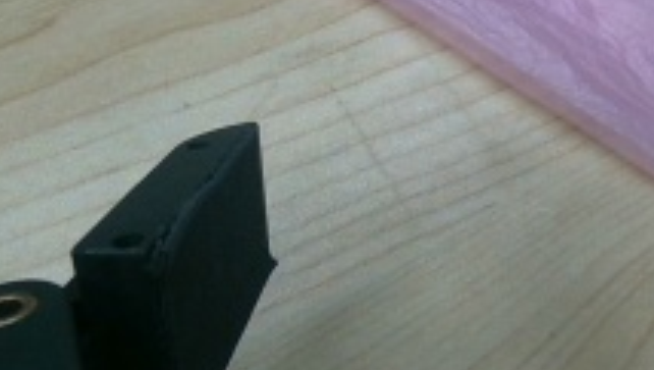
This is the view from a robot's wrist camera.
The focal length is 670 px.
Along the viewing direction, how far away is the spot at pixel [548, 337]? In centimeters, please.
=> 11.9
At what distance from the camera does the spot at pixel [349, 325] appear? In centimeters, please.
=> 12.4
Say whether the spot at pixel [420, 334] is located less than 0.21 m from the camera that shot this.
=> Yep.
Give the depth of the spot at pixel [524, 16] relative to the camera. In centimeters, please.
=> 15.2
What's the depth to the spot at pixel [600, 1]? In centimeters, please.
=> 15.2
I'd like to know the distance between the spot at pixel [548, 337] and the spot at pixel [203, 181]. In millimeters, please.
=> 71
